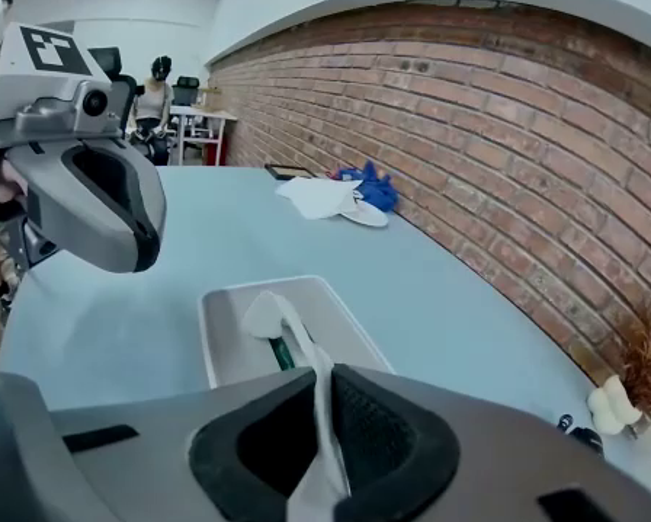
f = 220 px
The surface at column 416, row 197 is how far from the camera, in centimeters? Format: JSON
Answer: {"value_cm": 60.4}
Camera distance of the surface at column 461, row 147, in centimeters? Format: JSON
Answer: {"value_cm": 47.2}
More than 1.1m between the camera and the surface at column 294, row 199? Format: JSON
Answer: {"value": false}
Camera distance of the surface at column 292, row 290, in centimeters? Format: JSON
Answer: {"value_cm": 20.5}
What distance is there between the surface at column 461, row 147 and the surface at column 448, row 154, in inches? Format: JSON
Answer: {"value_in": 1.6}
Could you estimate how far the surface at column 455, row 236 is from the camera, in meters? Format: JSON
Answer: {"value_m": 0.529}
